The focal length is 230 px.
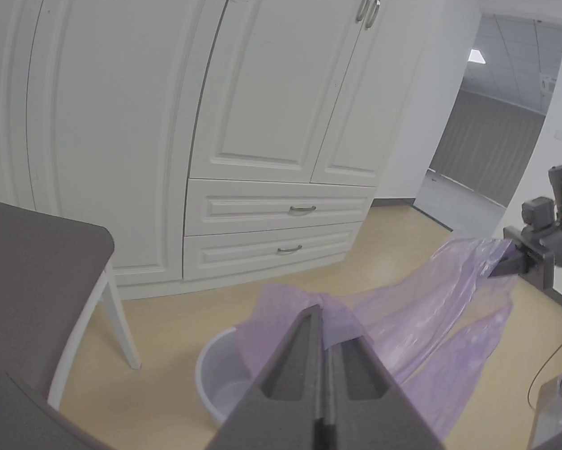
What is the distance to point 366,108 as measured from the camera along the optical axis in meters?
0.711

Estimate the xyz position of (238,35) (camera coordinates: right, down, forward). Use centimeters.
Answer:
(-11.6, -42.7, 43.2)

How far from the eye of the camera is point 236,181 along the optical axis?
66.1 cm

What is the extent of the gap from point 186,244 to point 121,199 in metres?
0.233

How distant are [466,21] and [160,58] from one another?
2709mm

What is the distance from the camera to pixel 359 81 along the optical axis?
0.636 m

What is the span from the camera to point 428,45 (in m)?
0.641

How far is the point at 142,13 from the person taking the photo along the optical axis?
0.324 m

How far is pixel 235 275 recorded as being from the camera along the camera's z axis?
885mm

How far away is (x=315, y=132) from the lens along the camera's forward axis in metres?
0.684

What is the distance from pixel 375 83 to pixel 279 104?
0.378 meters

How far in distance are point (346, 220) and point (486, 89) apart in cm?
684.8

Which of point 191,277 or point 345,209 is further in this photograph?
point 345,209

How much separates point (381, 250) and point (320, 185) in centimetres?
84.5

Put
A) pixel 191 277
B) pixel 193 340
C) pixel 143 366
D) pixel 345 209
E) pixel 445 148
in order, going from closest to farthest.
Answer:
pixel 143 366
pixel 193 340
pixel 191 277
pixel 345 209
pixel 445 148

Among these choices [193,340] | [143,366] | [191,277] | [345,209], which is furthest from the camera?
[345,209]

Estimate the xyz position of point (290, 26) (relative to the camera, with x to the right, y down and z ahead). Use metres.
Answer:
(0.004, -0.494, 0.457)

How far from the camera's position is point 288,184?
0.750 metres

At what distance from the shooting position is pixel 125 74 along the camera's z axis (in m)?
0.387

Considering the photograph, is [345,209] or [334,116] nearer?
[334,116]

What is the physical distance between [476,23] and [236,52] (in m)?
2.825

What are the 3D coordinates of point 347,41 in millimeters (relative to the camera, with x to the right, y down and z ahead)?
(179, -540, 536)

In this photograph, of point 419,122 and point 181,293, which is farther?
point 419,122
